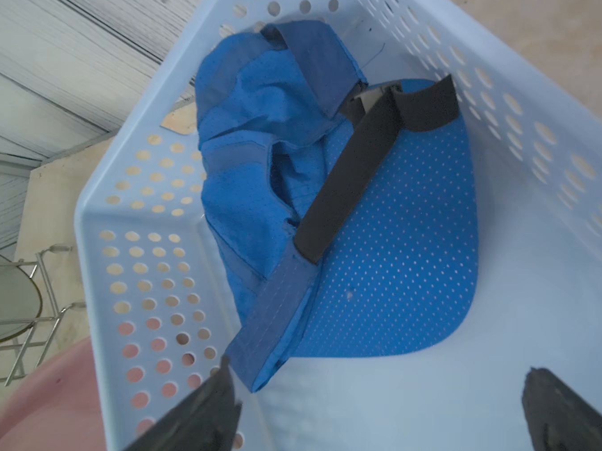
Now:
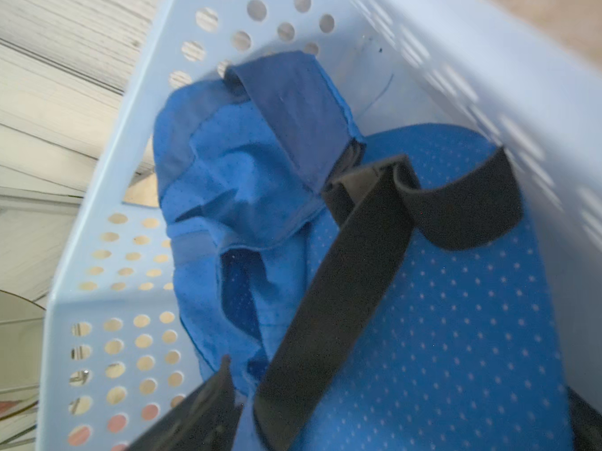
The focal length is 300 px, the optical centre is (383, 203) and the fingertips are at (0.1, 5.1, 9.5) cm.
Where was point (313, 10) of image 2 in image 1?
out of view
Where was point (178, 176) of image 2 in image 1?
[216, 104]
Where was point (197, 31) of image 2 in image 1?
out of view
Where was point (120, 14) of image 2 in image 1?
out of view
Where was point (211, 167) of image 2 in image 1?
[249, 96]
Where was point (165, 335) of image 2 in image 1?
[175, 251]
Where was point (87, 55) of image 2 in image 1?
[113, 4]
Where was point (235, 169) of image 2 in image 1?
[268, 99]
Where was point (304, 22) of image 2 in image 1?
[318, 1]
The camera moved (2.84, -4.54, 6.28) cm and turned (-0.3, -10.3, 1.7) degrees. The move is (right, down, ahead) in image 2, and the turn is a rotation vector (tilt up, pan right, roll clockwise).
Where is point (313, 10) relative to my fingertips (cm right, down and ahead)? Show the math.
Same point in image 1: out of view, so can't triangulate
Depth ≈ 12.0 cm
Right of the camera ≈ -2.8 cm
Down from the camera ≈ -7.2 cm
From the fingertips = (right, down, depth) - fingertips = (-2.8, -7.2, 12.0) - (0.1, 5.1, 9.5) = (-2.9, -12.3, 2.5) cm
Would the fingertips close on that exact spot? no
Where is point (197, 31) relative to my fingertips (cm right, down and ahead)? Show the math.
Same point in image 1: out of view, so can't triangulate
Depth ≈ 11.1 cm
Right of the camera ≈ -6.9 cm
Down from the camera ≈ -6.0 cm
From the fingertips = (right, down, depth) - fingertips = (-6.9, -6.0, 11.1) - (0.1, 5.1, 9.5) = (-7.0, -11.1, 1.6) cm
Would the fingertips close on that exact spot? no
